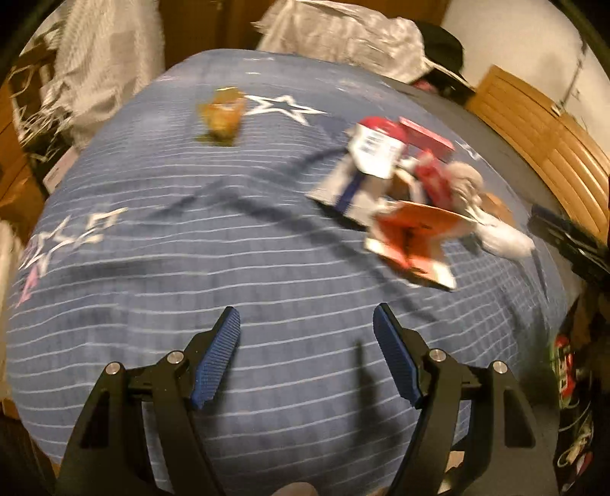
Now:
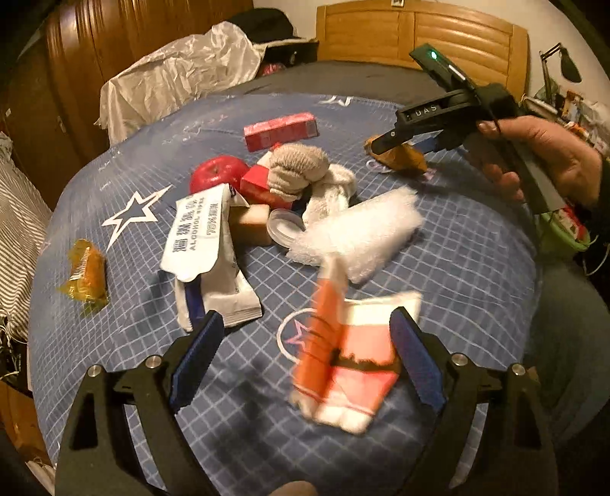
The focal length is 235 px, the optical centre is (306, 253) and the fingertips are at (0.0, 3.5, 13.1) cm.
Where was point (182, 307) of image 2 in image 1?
[335, 186]
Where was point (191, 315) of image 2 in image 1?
[344, 196]
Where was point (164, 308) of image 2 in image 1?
[299, 180]
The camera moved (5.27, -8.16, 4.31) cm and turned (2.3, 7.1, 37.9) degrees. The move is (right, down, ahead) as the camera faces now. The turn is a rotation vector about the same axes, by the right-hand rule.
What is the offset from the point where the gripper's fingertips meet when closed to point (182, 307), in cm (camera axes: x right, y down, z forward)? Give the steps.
Same point in image 1: (335, 186)
Lens distortion: too large to triangulate
Depth by eye ≈ 14.7 cm
Right of the camera ≈ -8.9 cm
Down from the camera ≈ 3.8 cm
From the fingertips = (right, down, depth) − fingertips = (-8.9, 3.8, 14.7) − (0.0, 3.5, 13.1) = (-8.9, 0.3, 1.6) cm
Between the fingers? no
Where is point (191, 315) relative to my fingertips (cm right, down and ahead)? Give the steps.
Same point in image 1: (344, 196)
Lens distortion: too large to triangulate
Depth by eye ≈ 14.0 cm
Right of the camera ≈ -7.7 cm
Down from the camera ≈ 4.2 cm
From the fingertips = (right, down, depth) − fingertips = (-7.7, 4.2, 14.0) − (0.0, 3.5, 13.1) = (-7.7, 0.7, 0.9) cm
Between the fingers? no
